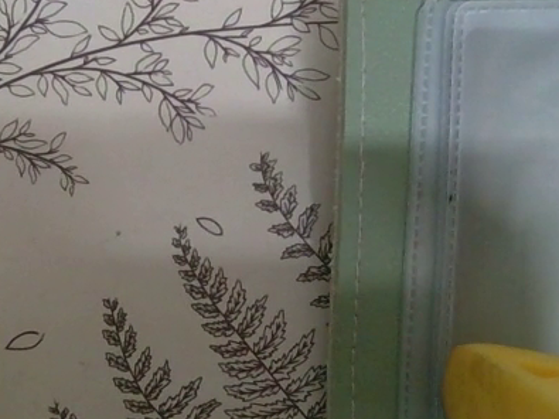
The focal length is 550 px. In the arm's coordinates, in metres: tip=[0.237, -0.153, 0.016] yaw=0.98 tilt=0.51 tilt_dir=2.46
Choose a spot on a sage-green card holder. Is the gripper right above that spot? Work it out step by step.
Sage-green card holder: at (494, 164)
Spot straight below the gripper: (210, 359)
Offset right in the picture ≈ 0.047 m
Offset up in the picture ≈ 0.034 m
Picture right, in the arm's axes = (cos(yaw), sin(yaw)) = (cos(0.98), sin(0.98)) = (0.557, 0.830)
Picture up, in the arm's axes = (-sin(yaw), cos(yaw)) = (-0.830, 0.557)
Move = offset right × picture right + offset up × picture up = 0.047 × (0.557, 0.830) + 0.034 × (-0.830, 0.557) = (-0.002, 0.058) m
New position = tip + move = (0.237, -0.153) + (-0.002, 0.058) = (0.235, -0.095) m
Distance to move = √((-0.002)² + 0.058²) = 0.058 m
Lined up (within 0.02 m)? 0.058 ≥ 0.02, so no
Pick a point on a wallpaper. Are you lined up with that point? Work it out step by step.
Wallpaper: at (44, 55)
Spot straight below the gripper: (210, 359)
Offset right in the picture ≈ -0.029 m
Offset up in the picture ≈ 0.055 m
Picture right, in the arm's axes = (cos(yaw), sin(yaw)) = (cos(0.98), sin(0.98)) = (0.557, 0.830)
Picture up, in the arm's axes = (-sin(yaw), cos(yaw)) = (-0.830, 0.557)
Move = offset right × picture right + offset up × picture up = -0.029 × (0.557, 0.830) + 0.055 × (-0.830, 0.557) = (-0.062, 0.007) m
New position = tip + move = (0.237, -0.153) + (-0.062, 0.007) = (0.175, -0.146) m
Distance to move = √((-0.062)² + 0.007²) = 0.062 m
Lined up (within 0.02 m)? 0.062 ≥ 0.02, so no
